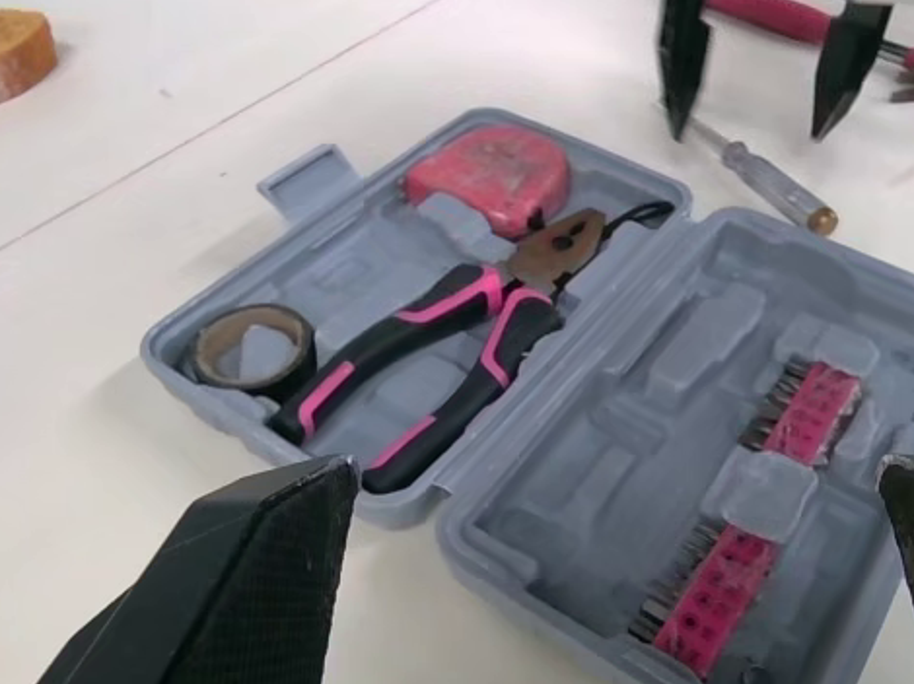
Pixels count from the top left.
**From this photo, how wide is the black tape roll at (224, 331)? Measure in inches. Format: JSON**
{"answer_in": 1.7}

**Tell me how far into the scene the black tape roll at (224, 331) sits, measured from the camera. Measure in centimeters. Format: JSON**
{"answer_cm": 27.5}

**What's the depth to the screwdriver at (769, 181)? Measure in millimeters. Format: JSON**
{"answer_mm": 353}

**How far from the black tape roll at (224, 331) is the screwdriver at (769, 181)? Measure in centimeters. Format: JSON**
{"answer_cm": 24.4}

